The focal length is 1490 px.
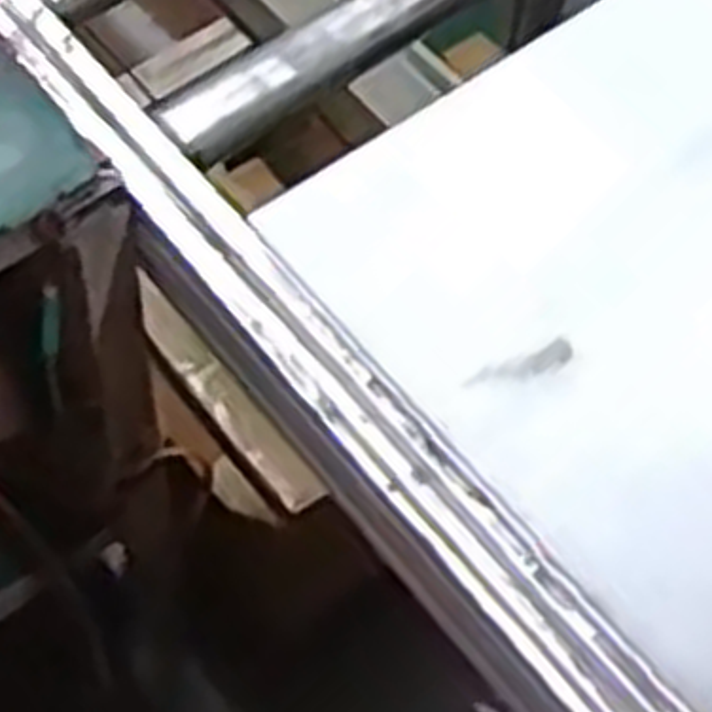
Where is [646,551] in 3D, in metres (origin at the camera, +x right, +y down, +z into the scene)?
(0.141, 0.095, 0.766)

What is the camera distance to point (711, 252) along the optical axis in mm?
850

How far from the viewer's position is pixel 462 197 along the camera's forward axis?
842 mm

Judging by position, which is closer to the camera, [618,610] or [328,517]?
[618,610]

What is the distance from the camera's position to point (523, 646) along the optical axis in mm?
751

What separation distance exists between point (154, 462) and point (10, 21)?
1.227 ft

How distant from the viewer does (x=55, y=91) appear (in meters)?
0.866

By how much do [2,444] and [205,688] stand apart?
386mm

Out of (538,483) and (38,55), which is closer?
(538,483)

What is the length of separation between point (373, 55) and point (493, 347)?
23.4cm

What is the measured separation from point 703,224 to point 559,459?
0.172m

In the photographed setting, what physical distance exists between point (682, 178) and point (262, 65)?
0.259 m

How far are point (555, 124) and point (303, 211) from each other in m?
0.156

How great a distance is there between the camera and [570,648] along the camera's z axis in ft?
2.446

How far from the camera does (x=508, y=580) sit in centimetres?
76.1

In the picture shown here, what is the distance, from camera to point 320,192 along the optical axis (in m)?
0.844

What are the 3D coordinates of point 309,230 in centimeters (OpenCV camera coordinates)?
(-2.6, -7.0, 83.0)

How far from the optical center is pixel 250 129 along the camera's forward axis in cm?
92.4

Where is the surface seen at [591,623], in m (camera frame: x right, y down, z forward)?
(0.112, 0.127, 0.748)

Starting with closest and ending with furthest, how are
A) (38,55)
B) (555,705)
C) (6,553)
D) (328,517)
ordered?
1. (555,705)
2. (38,55)
3. (6,553)
4. (328,517)

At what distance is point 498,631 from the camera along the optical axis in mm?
757

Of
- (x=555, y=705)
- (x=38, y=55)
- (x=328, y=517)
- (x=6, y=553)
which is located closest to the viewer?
(x=555, y=705)

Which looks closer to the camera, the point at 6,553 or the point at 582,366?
the point at 582,366
